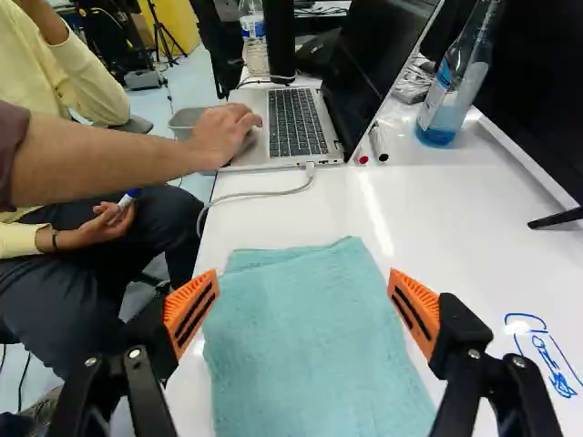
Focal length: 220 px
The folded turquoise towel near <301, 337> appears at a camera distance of 0.201 m.
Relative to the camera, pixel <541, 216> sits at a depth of 0.304 m.
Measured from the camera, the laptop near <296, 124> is 0.440 m away.
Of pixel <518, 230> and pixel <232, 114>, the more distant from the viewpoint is pixel <232, 114>.
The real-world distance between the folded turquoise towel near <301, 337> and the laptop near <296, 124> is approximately 0.393 m.
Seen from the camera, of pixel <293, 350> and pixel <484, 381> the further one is pixel <293, 350>.
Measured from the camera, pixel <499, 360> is 0.103 m away.
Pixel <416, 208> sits 0.316 m from the camera.
